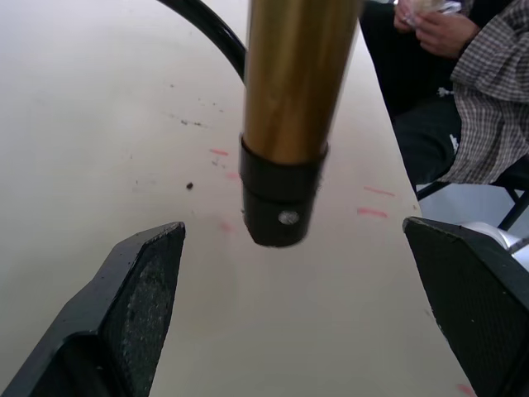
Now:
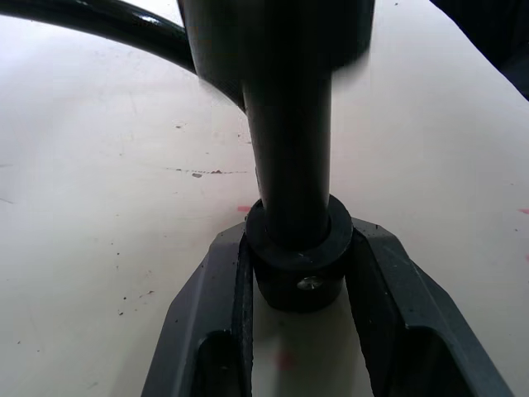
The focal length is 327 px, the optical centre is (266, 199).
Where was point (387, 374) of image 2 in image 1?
on the gripper
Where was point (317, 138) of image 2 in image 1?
on the gripper
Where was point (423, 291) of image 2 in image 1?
on the gripper
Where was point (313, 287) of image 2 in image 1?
on the gripper
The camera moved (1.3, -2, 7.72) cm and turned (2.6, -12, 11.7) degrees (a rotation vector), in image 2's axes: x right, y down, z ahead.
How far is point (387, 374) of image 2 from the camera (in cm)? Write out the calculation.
Same point in image 1: it moves with the camera, so can't triangulate
Depth by eye: about 6.4 cm
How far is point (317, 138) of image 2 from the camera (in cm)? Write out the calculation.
Same point in image 1: it moves with the camera, so can't triangulate
Depth by eye: about 6.0 cm
